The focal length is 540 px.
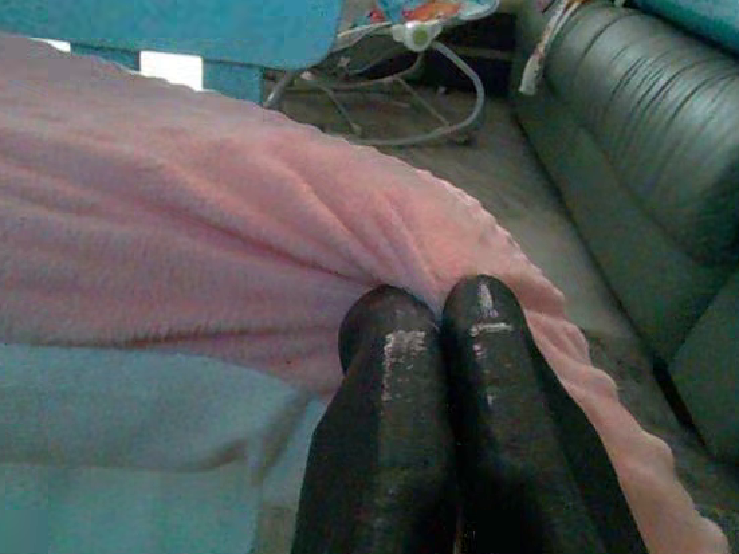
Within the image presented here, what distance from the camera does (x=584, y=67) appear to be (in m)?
0.995

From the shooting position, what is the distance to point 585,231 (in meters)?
0.996

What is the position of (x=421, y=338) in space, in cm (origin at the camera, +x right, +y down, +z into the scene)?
(0.7, 0.8, 7.4)

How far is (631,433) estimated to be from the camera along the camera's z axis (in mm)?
109

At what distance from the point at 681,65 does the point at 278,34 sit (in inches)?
25.22

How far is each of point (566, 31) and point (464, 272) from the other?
1.206 metres

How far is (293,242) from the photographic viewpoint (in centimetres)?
10.3

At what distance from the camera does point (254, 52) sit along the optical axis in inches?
15.79

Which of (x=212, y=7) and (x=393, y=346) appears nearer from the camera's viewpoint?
(x=393, y=346)

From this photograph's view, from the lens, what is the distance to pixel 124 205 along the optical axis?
10.7 cm

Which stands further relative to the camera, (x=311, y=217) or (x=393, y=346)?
(x=311, y=217)

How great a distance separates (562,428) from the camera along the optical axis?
0.063 metres

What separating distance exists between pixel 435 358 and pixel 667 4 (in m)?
1.068

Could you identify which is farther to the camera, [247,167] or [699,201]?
[699,201]

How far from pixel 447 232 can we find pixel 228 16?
0.354m

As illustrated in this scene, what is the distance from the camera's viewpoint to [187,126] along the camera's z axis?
129 millimetres

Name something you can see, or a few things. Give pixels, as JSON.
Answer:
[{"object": "baby bouncer", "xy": [412, 20]}]

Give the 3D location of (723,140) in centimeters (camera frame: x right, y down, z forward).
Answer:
(41.6, -16.1, 61.5)
